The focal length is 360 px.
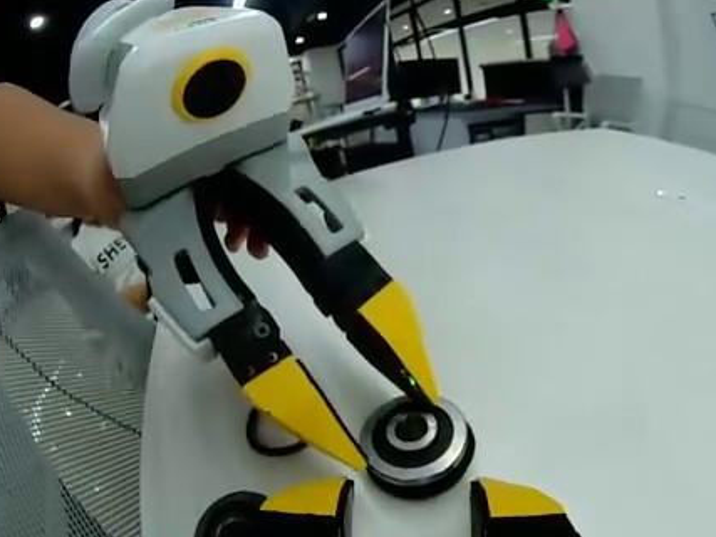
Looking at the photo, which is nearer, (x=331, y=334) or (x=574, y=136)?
(x=331, y=334)

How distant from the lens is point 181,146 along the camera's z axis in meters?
0.105

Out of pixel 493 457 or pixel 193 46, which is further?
pixel 493 457

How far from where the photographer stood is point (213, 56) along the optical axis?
93mm

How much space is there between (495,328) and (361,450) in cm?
11.4

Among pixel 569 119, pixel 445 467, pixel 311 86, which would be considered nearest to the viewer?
pixel 445 467

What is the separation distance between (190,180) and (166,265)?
0.034m

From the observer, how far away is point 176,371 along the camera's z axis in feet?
0.738

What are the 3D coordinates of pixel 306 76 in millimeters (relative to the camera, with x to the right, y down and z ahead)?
(-736, -2448, 4032)

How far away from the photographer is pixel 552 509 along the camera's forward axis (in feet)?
0.211

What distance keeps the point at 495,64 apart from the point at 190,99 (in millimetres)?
3028

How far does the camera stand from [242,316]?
0.115 metres

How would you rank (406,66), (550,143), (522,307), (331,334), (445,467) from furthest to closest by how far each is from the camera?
(406,66) > (550,143) > (331,334) > (522,307) > (445,467)

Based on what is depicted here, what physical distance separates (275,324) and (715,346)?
230mm

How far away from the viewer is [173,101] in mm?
93

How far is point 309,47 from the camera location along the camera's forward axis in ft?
12.893

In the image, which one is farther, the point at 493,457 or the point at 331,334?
the point at 331,334

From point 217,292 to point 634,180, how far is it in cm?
52.2

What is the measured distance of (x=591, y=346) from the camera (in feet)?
0.512

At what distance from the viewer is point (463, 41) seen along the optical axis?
291.9cm

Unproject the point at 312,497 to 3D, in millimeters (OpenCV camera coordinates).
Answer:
(-15, 64, 85)

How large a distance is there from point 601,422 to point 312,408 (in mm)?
121

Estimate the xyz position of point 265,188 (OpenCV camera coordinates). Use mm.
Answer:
(-38, -33, 139)
